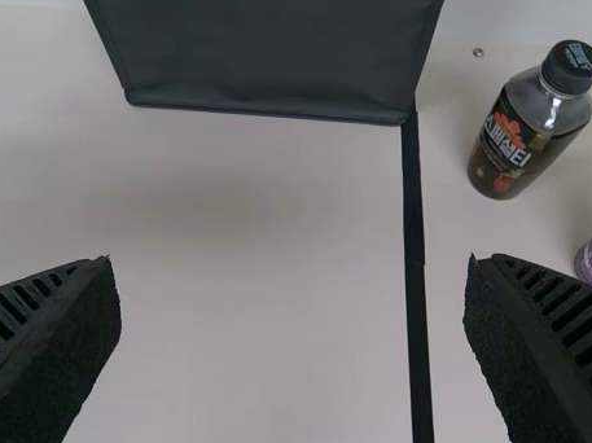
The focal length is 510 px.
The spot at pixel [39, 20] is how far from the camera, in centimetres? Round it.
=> 60 centimetres
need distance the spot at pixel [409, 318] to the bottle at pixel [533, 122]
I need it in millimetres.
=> 194 millimetres
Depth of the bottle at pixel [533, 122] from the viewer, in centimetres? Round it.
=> 40 centimetres
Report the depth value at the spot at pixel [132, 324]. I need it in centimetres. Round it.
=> 44 centimetres
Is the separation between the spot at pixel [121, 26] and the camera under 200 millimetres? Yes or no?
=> no
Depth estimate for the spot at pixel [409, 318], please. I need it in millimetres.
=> 445 millimetres
